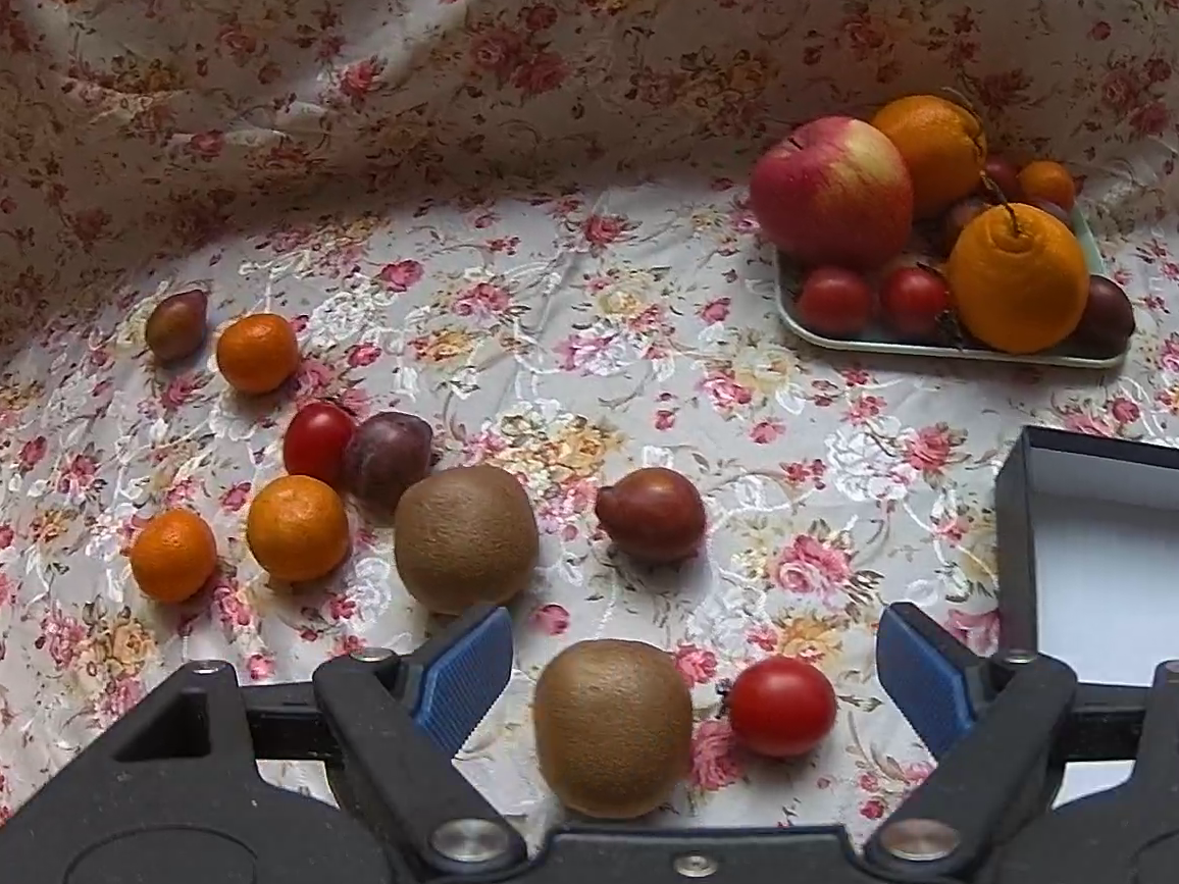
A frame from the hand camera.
**Would a line sliding down from the top of the photo reach the red tomato at pixel x=783, y=707 before the apple at pixel x=827, y=191? Format: JSON**
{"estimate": "no"}

**Should a gripper that must stay clear of the apple at pixel x=827, y=191 avoid moving left from the brown kiwi at pixel x=612, y=726, as seen by the camera? Format: JSON**
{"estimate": "no"}

**Going by the picture, should the red tomato at pixel x=783, y=707 be shifted right or left to make it more off-centre? Format: JSON**
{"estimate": "right"}

**Does the plum at pixel x=652, y=511 need a bigger clear spot on the shelf than the apple at pixel x=827, y=191 before the robot sets it down? Format: JSON**
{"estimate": "no"}

**With a single light equally far from each, which of the apple at pixel x=827, y=191 or the plum at pixel x=652, y=511 would shade a bigger patch of the surface behind it? Format: JSON**
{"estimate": "the apple"}

**Would shifting the apple at pixel x=827, y=191 to the right, in the camera's view, reduce its clearance from the brown kiwi at pixel x=612, y=726? Format: JSON**
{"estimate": "no"}

